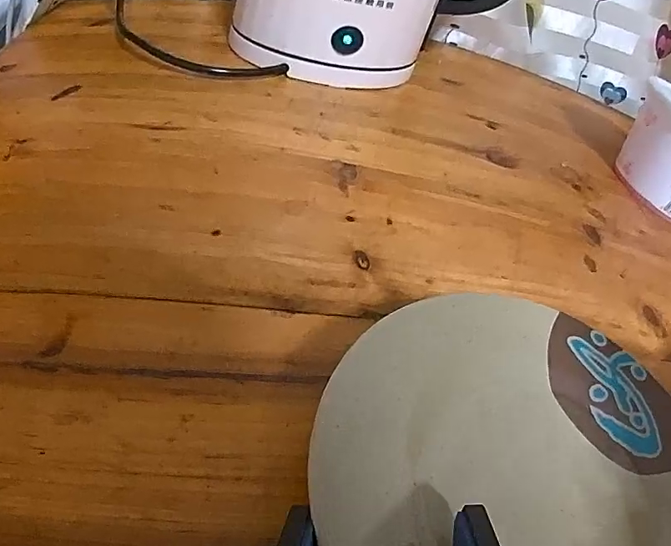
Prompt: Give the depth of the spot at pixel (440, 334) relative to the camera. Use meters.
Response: Roughly 0.159 m.

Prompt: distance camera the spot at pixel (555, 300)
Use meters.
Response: The spot at pixel (555, 300) sits about 0.238 m away.

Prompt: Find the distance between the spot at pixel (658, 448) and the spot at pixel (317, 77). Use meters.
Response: I get 0.297 m.

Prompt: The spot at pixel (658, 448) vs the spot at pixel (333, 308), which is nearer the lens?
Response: I'd say the spot at pixel (658, 448).

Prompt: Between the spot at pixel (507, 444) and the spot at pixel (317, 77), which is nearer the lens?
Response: The closer one is the spot at pixel (507, 444).

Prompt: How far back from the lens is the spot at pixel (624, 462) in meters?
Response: Estimated at 0.148 m.

